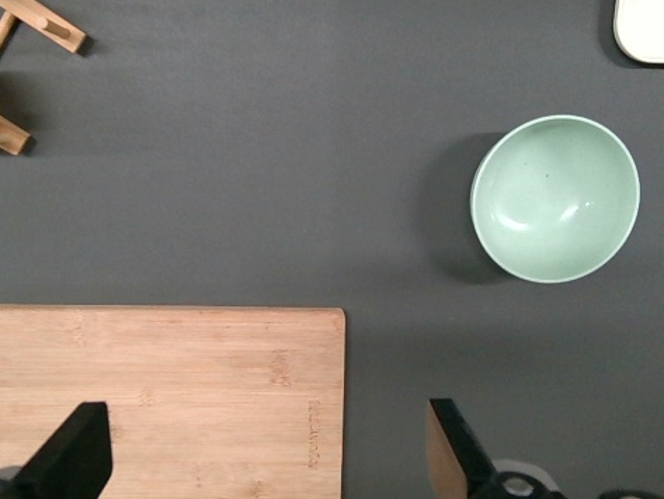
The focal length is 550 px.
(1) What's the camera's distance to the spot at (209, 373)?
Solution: 19.4 inches.
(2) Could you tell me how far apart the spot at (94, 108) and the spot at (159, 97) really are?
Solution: 2.2 inches.
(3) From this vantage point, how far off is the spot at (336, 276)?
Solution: 19.5 inches.
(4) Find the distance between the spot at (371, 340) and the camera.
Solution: 20.1 inches.
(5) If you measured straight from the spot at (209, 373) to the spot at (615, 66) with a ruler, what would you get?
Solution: 17.5 inches.
